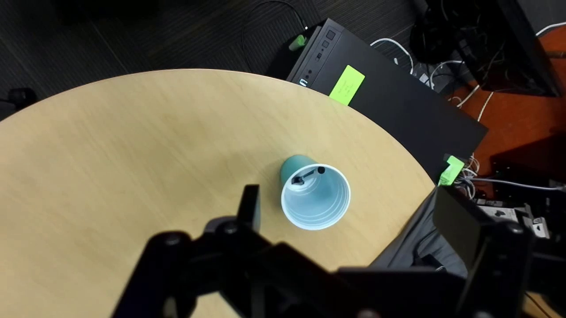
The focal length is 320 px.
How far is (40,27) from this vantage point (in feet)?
3.426

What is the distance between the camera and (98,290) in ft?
1.759

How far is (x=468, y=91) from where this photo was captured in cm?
141.6

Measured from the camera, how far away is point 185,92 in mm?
483

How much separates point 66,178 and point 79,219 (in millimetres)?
68

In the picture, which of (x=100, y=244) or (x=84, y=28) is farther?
(x=84, y=28)

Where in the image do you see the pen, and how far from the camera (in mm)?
(311, 174), 469 mm

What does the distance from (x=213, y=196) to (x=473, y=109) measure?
1346mm

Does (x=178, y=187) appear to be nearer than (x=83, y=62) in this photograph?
Yes

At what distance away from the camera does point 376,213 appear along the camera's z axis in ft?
2.016

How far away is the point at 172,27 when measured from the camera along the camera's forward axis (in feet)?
3.653

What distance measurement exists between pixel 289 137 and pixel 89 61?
2.998 feet

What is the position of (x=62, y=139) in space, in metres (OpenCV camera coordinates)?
(-0.321, -0.030, 0.467)

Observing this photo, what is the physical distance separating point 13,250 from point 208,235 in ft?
1.800

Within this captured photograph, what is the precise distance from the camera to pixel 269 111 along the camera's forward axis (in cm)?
51.8

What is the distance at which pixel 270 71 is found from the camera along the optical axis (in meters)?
1.102

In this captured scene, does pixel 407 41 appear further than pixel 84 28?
Yes

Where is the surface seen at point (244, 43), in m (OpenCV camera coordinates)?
(-0.150, -0.423, 1.170)
